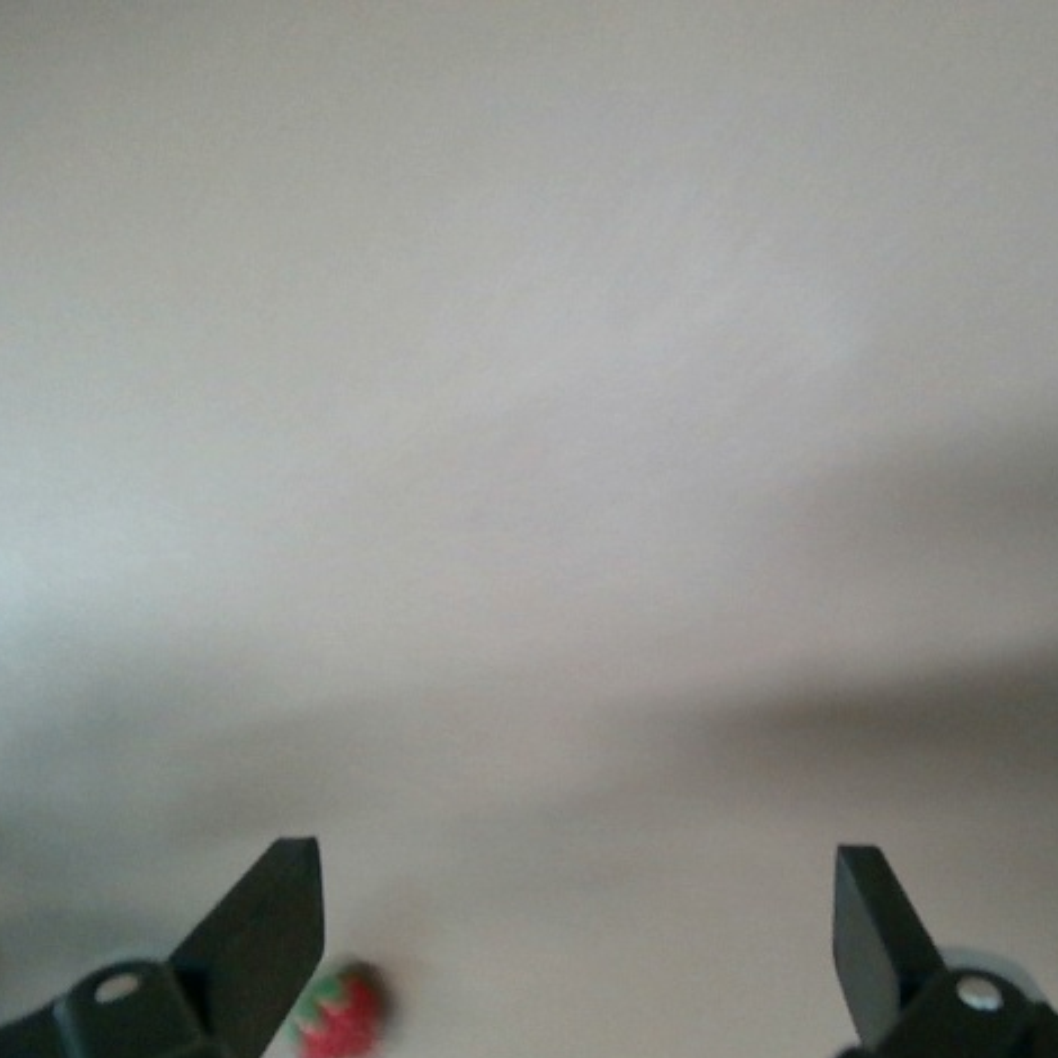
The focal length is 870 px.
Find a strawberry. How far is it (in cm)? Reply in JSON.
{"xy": [338, 1014], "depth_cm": 32.8}
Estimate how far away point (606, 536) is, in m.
0.279
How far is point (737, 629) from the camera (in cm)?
27.1
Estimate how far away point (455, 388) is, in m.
0.285
